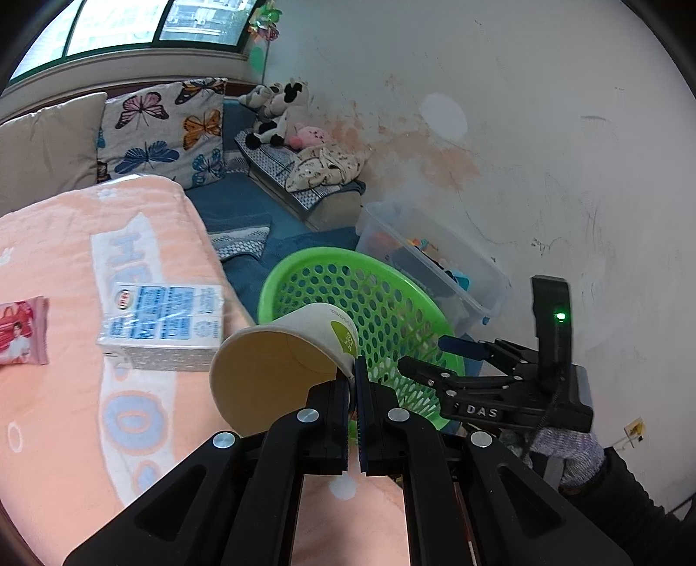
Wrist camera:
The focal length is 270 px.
1. What is the distance between the camera and the spot at pixel x=366, y=458 in centimetres? Answer in JSON.
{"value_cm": 6.7}
2. What is the distance between the camera and the spot at pixel x=453, y=459 in centimetres? Answer in JSON.
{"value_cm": 6.4}
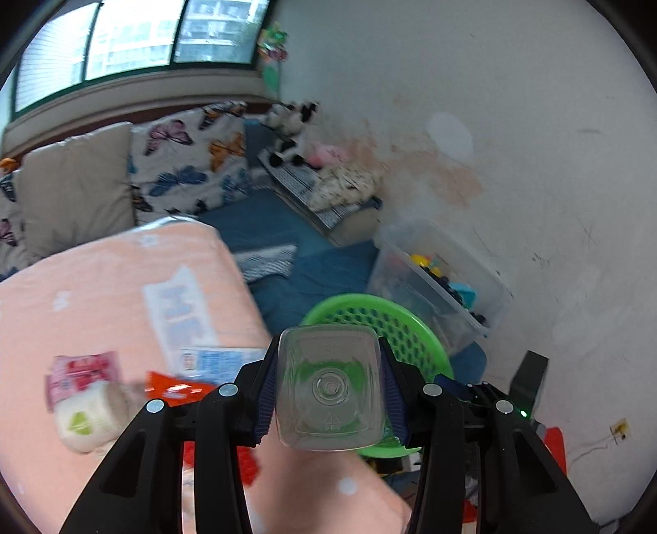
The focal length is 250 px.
3. What is the distance between the camera and the spot at pixel x=230, y=397 in centimetres? Answer in JSON.
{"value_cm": 7.3}
4. What is the distance between the camera and the spot at pixel x=244, y=153 in centimetres? Answer in JSON.
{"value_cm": 107.9}
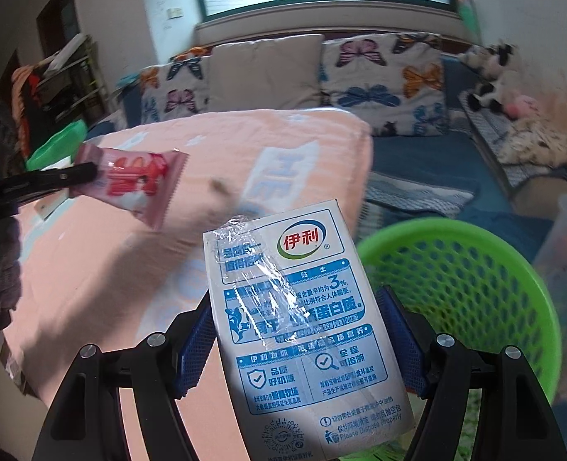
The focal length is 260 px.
5. What is the distance between the camera and the spot at pixel x=502, y=246 in centimetres? Answer in JSON.
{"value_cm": 20.4}
6. What is the distance between the camera and the spot at pixel x=228, y=62 in centimetres? Answer in JSON.
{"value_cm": 103.7}
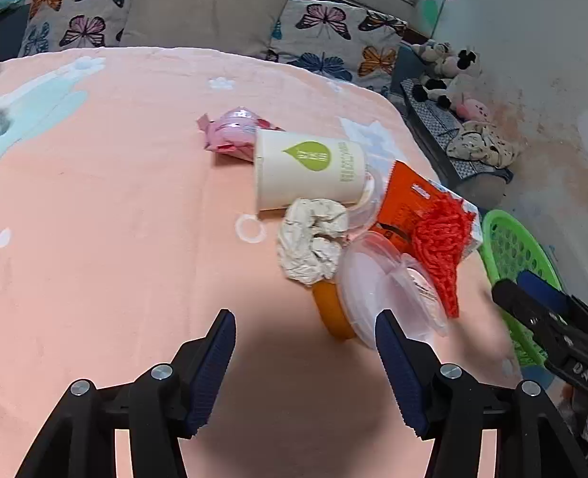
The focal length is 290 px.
7. What is the distance between the camera and the spot at pixel x=361, y=305 in centimetres? Answer in JSON.
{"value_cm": 19.0}
8. What is the distance between the camera and the spot at pixel x=84, y=376 in centimetres? Answer in JSON.
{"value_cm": 13.2}
